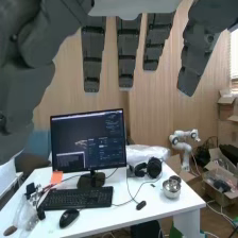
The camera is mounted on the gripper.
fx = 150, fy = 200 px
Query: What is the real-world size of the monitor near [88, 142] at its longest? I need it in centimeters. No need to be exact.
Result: My estimate is 53 cm.
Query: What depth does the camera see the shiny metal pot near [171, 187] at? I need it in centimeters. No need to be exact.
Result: I'd say 88 cm.
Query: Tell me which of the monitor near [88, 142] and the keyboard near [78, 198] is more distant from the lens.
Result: My answer is the monitor.
